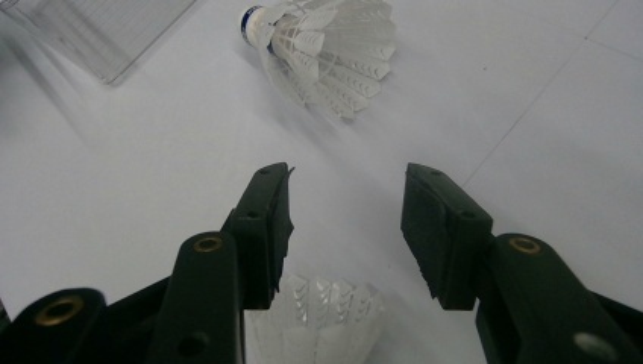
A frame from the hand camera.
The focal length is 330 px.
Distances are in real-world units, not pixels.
dist the point at (348, 232) to the point at (369, 293): 3.2 cm
the point at (348, 232) depth: 17.3 cm
the point at (369, 293) z-depth: 16.1 cm
